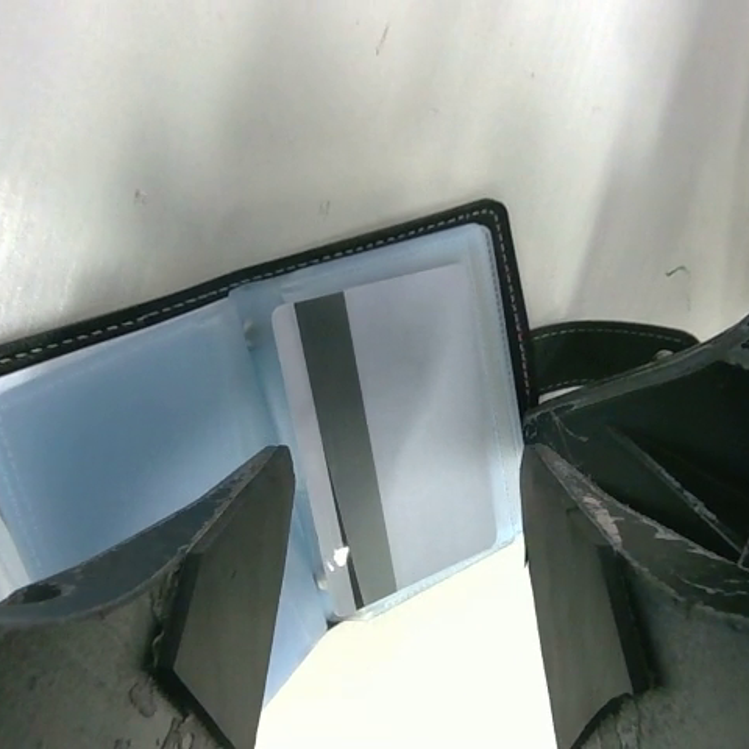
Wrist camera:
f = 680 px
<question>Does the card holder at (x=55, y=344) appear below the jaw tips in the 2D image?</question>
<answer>No.</answer>
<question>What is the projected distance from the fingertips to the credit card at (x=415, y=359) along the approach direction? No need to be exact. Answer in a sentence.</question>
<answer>Looking down the gripper's axis, the fingertips are behind the credit card at (x=415, y=359) by 3 cm.</answer>
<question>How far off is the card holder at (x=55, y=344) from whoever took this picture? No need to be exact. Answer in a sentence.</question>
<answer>The card holder at (x=55, y=344) has a depth from the camera of 14 cm.</answer>
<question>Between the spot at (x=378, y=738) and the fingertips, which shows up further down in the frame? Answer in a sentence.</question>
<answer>The spot at (x=378, y=738) is further down in the frame.</answer>
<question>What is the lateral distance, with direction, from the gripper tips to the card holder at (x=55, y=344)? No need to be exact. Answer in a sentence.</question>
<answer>The side-to-side move that centers the gripper on the card holder at (x=55, y=344) is 7 cm to the left.</answer>
